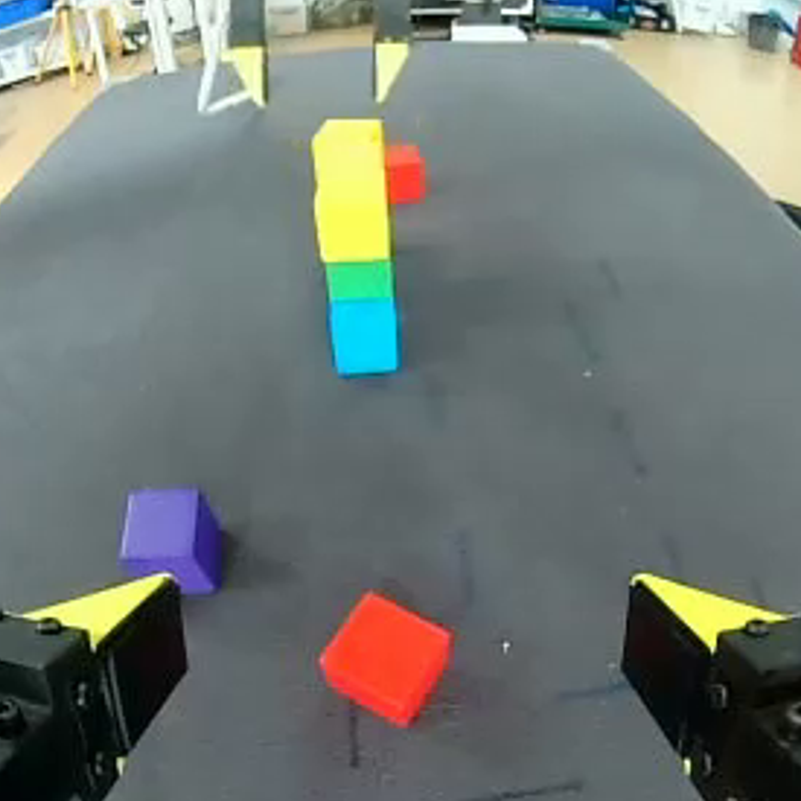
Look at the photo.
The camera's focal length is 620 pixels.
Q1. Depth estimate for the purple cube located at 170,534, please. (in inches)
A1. 8.0 in

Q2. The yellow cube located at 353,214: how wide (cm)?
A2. 3.1 cm

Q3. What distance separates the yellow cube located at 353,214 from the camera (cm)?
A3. 25.4 cm

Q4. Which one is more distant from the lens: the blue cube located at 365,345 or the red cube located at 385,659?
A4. the blue cube

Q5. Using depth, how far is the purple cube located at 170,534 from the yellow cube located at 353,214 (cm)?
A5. 14.8 cm

